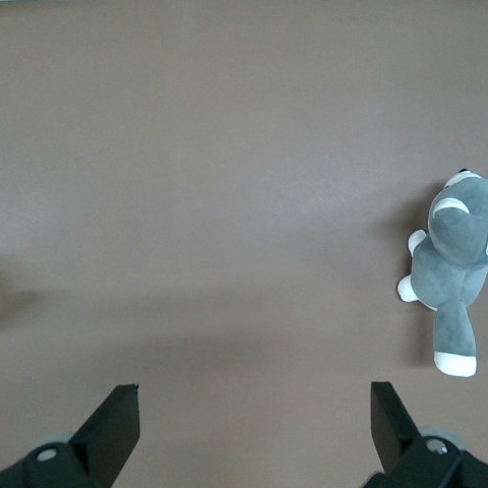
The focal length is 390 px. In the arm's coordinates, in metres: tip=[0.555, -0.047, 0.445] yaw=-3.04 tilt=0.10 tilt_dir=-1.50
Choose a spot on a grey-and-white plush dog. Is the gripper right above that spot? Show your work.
Grey-and-white plush dog: pixel (467, 264)
Where the gripper would land: (270, 279)
Offset right in the image: about 0.253 m
Offset up in the image: about 0.026 m
Image right, in the arm's axes = (cos(yaw), sin(yaw)) = (cos(-3.04), sin(-3.04)) = (-0.995, -0.101)
Image up, in the arm's axes = (-sin(yaw), cos(yaw)) = (0.101, -0.995)
Move = offset right * image right + offset up * image up = 0.253 * (-0.995, -0.101) + 0.026 * (0.101, -0.995) = (-0.249, -0.051) m
Goal = tip + move = (0.555, -0.047) + (-0.249, -0.051) = (0.306, -0.098) m
Distance to move = sqrt((-0.249)^2 + (-0.051)^2) = 0.254 m
Lined up (within 0.02 m)? 0.254 >= 0.02, so no
